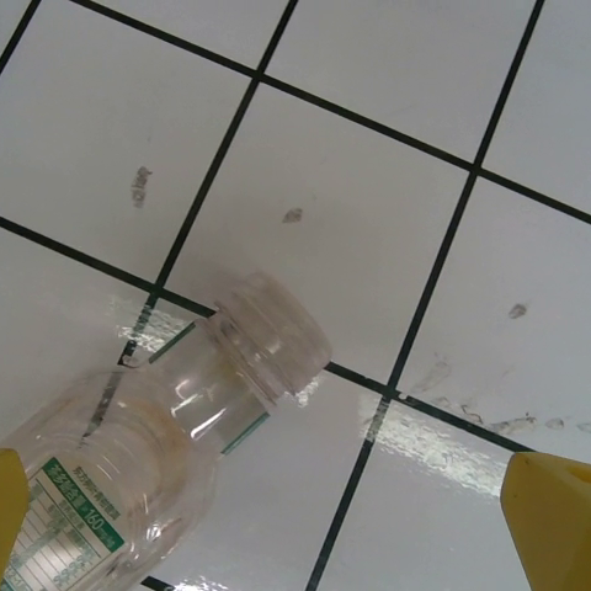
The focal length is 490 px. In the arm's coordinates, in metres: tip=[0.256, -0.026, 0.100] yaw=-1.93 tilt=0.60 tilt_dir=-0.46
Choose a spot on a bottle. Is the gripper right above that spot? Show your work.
Bottle: pixel (223, 381)
Going straight down, the gripper lands at: (245, 421)
Error right in the picture: about -0.009 m
Error up in the picture: about 0.016 m
Picture right, in the arm's axes = (cos(yaw), sin(yaw)) = (cos(-1.93), sin(-1.93)) = (-0.352, -0.936)
Picture up, in the arm's axes = (-sin(yaw), cos(yaw)) = (0.936, -0.352)
Move = error right * picture right + error up * picture up = -0.009 * (-0.352, -0.936) + 0.016 * (0.936, -0.352) = (0.018, 0.003) m
New position = tip + move = (0.256, -0.026) + (0.018, 0.003) = (0.274, -0.023) m
Length of the move = sqrt(0.018^2 + 0.003^2) = 0.018 m
Lined up (within 0.02 m)? 0.018 < 0.02, so yes
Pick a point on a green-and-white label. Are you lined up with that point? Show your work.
Green-and-white label: pixel (67, 538)
Going straight down, the gripper lands at: (245, 421)
Error right in the picture: about -0.048 m
Error up in the picture: about -0.023 m
Picture right, in the arm's axes = (cos(yaw), sin(yaw)) = (cos(-1.93), sin(-1.93)) = (-0.352, -0.936)
Picture up, in the arm's axes = (-sin(yaw), cos(yaw)) = (0.936, -0.352)
Move = error right * picture right + error up * picture up = -0.048 * (-0.352, -0.936) + (-0.023) * (0.936, -0.352) = (-0.005, 0.053) m
New position = tip + move = (0.256, -0.026) + (-0.005, 0.053) = (0.251, 0.027) m
Length of the move = sqrt((-0.005)^2 + 0.053^2) = 0.053 m
Lined up (within 0.02 m)? 0.053 >= 0.02, so no
